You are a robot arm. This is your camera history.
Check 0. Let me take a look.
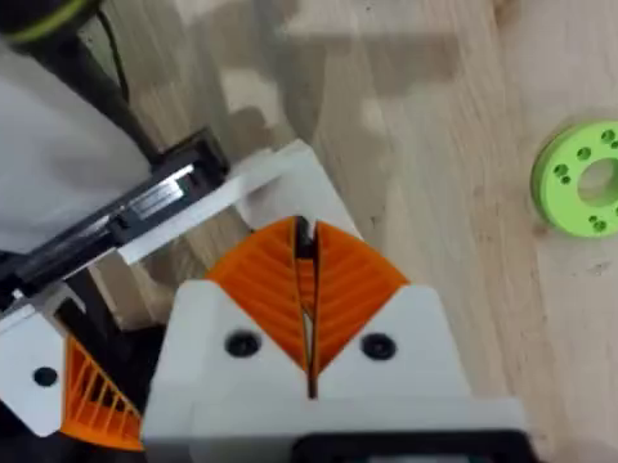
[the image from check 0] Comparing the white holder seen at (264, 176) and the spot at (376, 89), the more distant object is the spot at (376, 89).
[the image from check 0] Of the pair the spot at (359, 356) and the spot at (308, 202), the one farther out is the spot at (308, 202).
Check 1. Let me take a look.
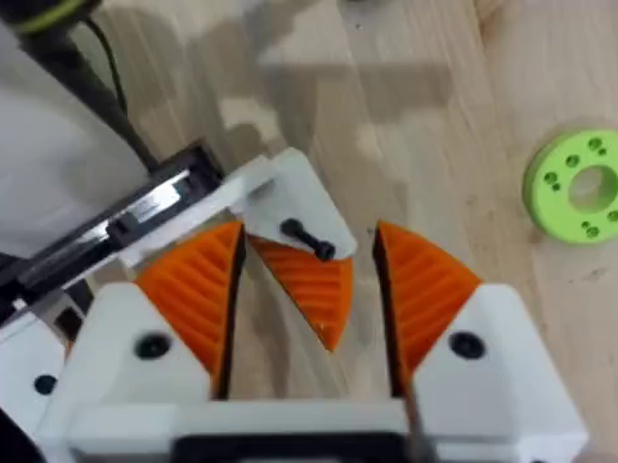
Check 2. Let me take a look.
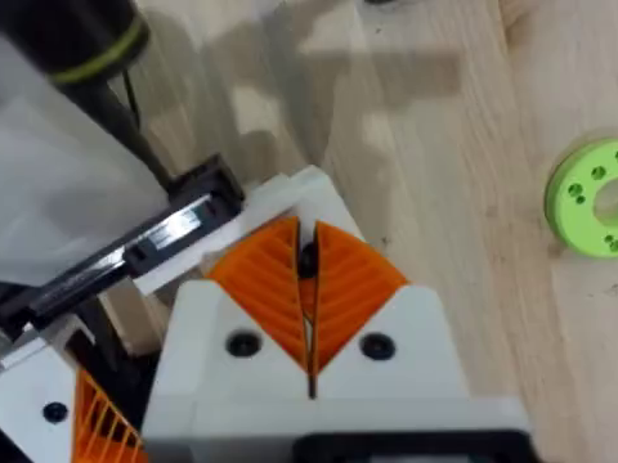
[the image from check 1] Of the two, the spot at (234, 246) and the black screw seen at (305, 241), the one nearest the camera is the spot at (234, 246).
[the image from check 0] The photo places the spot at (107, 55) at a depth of 327 mm.
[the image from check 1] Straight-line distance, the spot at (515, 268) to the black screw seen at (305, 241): 260 mm.
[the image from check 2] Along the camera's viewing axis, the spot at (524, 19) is 326 mm out.
